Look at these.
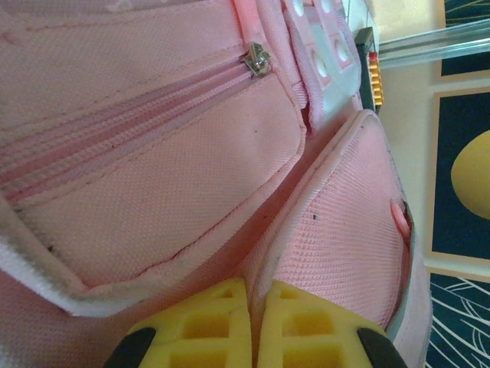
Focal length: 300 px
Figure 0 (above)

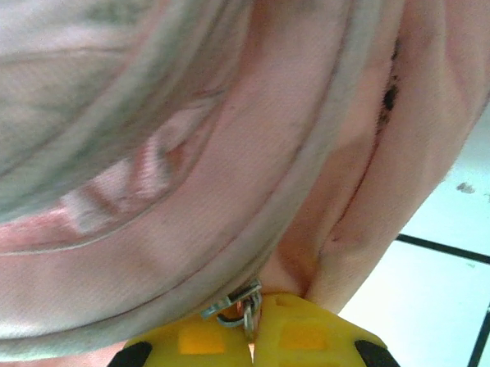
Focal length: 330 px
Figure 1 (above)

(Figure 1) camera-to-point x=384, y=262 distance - 16.0 centimeters.
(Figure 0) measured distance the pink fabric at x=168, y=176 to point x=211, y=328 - 4.3 centimeters.
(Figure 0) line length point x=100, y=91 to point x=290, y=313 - 7.3 centimeters.
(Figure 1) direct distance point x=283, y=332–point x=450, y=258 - 12.0 centimeters.
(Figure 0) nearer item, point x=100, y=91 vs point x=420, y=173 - Point x=100, y=91.
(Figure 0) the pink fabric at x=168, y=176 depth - 9.0 centimeters.
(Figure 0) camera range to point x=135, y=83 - 8.5 centimeters.
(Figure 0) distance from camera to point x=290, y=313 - 7.1 centimeters.
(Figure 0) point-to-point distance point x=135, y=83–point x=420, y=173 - 65.5 centimeters.
